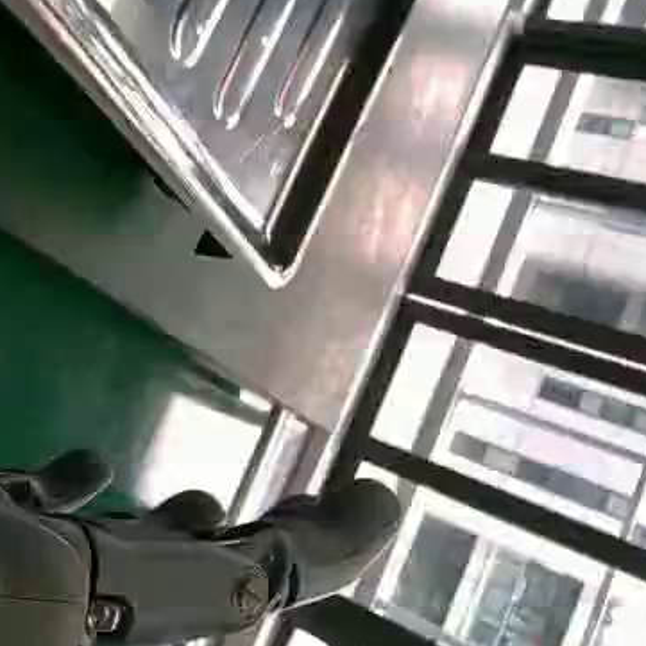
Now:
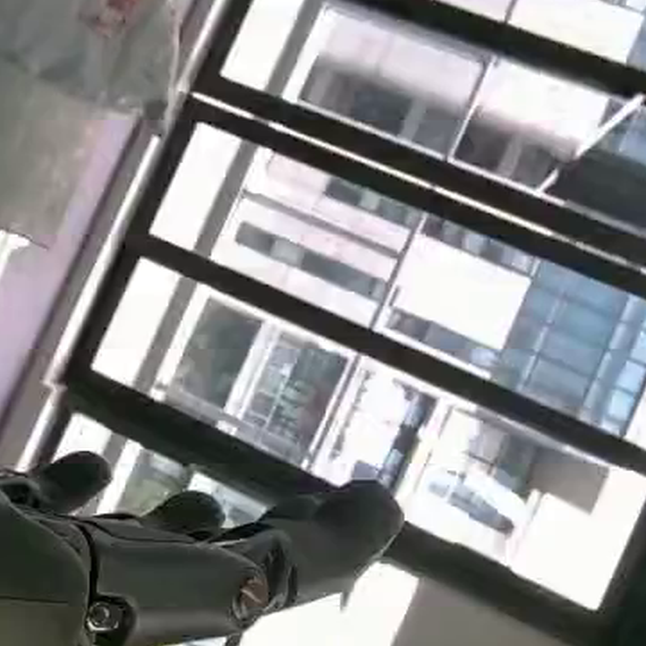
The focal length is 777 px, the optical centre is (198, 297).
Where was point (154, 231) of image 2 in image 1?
[375, 434]
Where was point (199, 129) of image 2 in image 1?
[416, 330]
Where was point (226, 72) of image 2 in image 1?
[440, 272]
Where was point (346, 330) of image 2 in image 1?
[591, 540]
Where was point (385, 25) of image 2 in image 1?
[597, 219]
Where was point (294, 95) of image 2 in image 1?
[507, 293]
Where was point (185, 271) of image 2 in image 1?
[407, 474]
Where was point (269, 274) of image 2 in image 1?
[500, 478]
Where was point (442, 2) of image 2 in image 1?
out of view
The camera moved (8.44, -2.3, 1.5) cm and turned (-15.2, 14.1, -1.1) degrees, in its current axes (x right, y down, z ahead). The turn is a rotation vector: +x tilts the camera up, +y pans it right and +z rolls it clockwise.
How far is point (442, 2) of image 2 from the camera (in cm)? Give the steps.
In image 1: out of view, so can't triangulate
Depth by eye ≈ 302.0 cm
